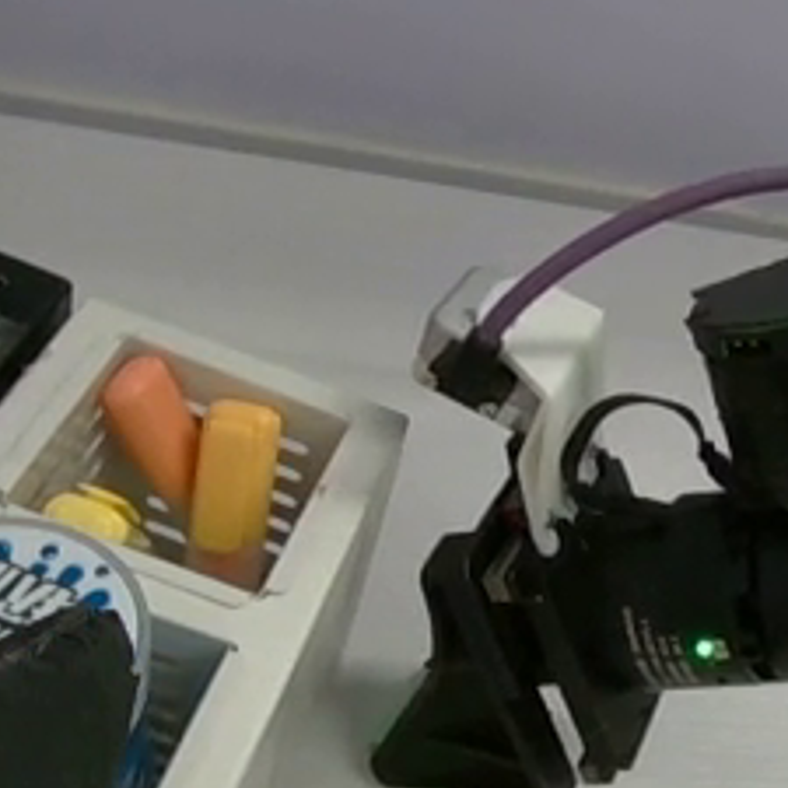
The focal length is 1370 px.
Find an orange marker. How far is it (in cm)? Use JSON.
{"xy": [141, 401], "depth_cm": 41.0}
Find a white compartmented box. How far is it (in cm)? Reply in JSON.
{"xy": [243, 656], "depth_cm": 35.4}
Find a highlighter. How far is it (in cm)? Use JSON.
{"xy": [236, 478], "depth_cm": 41.5}
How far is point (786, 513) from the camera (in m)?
0.381
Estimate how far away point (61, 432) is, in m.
0.390
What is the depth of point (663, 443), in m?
0.649
